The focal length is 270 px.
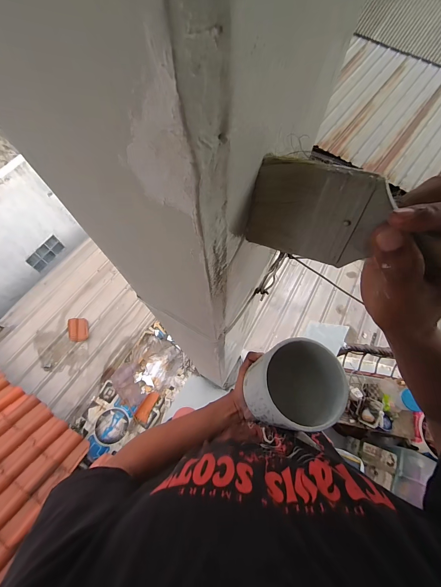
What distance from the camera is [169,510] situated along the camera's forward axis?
0.799 ft

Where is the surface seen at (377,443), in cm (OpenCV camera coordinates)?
(127.1, 121.7, 214.9)

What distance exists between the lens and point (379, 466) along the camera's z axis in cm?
192.4

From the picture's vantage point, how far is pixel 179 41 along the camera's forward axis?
0.061 meters

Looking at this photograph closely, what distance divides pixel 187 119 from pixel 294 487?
336mm

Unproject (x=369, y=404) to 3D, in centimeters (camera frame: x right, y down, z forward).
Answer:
(103.2, 77.0, 183.4)

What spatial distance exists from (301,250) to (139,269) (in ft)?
0.726

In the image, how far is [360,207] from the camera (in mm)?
152

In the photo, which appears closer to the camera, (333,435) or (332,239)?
(332,239)

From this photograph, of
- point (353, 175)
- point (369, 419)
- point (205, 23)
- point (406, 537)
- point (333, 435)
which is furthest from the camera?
point (333, 435)

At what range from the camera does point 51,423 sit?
2.213m

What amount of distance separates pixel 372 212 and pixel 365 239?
1.6cm

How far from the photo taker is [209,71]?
72 millimetres

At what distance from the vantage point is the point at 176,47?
61 millimetres

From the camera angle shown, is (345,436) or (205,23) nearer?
(205,23)

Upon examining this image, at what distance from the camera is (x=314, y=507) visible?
247 millimetres

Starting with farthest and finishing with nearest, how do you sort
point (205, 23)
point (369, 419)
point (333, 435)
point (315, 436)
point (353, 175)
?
point (333, 435)
point (369, 419)
point (315, 436)
point (353, 175)
point (205, 23)

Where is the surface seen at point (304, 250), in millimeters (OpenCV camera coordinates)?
(57, -29, 179)

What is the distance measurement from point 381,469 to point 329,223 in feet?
8.030

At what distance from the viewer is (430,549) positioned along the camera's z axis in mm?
204

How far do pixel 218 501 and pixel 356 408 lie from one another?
1.986 meters

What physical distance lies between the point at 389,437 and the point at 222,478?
2583 millimetres
